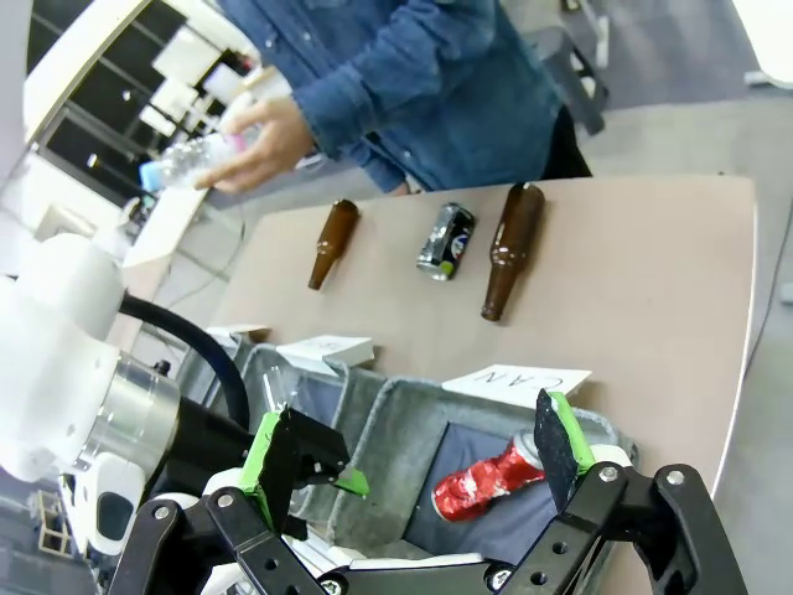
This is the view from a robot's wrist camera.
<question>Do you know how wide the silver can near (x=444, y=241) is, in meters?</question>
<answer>around 0.054 meters</answer>
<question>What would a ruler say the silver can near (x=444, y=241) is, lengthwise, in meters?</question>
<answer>around 0.113 meters</answer>
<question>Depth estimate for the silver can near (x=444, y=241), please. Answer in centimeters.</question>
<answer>around 66.1 centimeters</answer>
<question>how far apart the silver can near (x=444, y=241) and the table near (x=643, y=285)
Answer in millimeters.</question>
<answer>around 297 millimeters</answer>
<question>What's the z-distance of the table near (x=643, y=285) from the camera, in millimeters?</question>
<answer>around 469 millimeters</answer>
